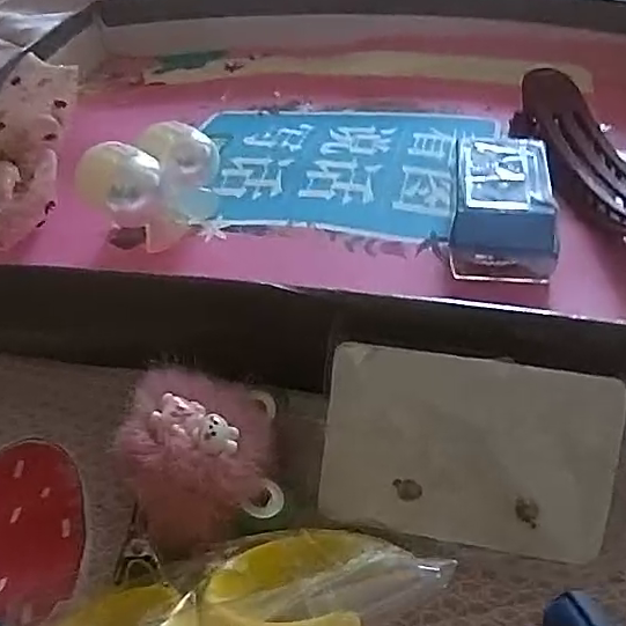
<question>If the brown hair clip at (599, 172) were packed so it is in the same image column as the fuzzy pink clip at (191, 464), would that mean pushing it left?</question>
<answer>yes</answer>
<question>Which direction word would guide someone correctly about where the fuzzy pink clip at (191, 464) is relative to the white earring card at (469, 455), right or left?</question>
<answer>left</answer>
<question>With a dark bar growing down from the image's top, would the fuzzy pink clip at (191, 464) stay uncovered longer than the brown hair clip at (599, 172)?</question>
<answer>yes</answer>
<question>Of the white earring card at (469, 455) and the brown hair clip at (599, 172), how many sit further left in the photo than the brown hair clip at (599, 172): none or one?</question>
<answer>one</answer>
